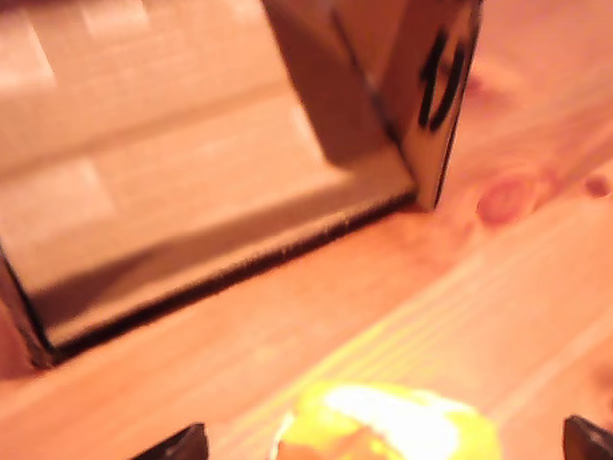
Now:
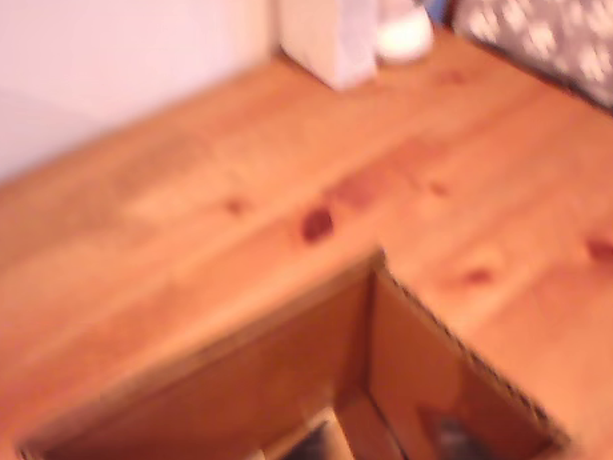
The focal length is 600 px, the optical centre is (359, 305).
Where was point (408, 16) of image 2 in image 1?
out of view
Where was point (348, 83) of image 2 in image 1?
out of view
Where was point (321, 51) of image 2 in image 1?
out of view
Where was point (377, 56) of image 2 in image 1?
out of view
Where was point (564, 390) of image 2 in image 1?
[557, 50]
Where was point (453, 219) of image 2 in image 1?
out of view
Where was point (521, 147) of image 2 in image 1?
out of view
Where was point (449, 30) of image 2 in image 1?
out of view
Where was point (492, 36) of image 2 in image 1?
out of view
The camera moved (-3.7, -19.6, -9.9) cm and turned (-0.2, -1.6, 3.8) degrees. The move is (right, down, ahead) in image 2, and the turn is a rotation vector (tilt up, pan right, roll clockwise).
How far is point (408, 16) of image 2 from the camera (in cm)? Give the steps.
Match in image 1: out of view, so can't triangulate
Depth ≈ 59.7 cm
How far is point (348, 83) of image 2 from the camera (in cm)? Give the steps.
Match in image 1: out of view, so can't triangulate
Depth ≈ 60.1 cm
